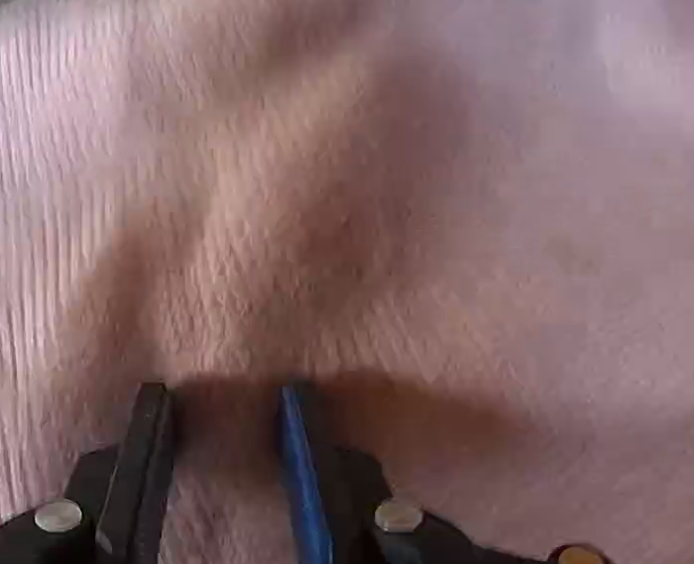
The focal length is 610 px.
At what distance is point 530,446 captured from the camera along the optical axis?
0.430ft

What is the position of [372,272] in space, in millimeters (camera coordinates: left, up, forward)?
(-6, 2, 151)

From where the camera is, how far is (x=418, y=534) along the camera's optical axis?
0.262 feet

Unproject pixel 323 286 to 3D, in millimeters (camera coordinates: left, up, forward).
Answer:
(6, -1, 145)

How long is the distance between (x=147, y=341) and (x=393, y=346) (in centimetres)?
5.7

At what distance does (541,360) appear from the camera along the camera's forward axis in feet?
0.468

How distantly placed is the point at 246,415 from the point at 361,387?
26 mm

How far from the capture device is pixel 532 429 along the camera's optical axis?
13.3 centimetres

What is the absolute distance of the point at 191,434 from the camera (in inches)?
4.83

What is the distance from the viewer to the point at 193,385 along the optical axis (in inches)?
5.06

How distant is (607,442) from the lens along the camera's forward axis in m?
0.133

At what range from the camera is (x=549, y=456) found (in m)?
0.130

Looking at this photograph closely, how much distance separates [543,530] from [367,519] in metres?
0.057

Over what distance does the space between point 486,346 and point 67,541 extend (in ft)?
0.339

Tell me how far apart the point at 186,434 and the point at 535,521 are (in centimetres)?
7.8

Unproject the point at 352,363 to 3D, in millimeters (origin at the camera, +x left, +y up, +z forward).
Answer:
(-1, -18, 138)

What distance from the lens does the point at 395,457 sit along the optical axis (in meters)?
0.128
